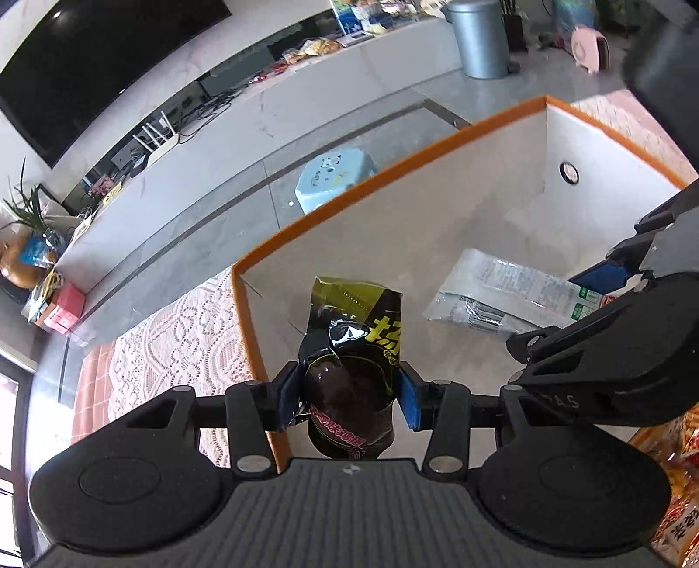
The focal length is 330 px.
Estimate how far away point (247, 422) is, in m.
0.076
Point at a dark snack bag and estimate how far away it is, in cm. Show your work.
Location: (352, 341)
Opposite edges: (304, 366), (397, 372)
Size in the image = √((397 − 304)² + (372 − 366)²) = 93 px
Physical size ≈ 3.6 cm
Depth = focal length × physical size / size in the image = 330 × 3.6 / 93 = 12.8 cm
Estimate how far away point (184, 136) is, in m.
1.213
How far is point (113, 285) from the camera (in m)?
1.392
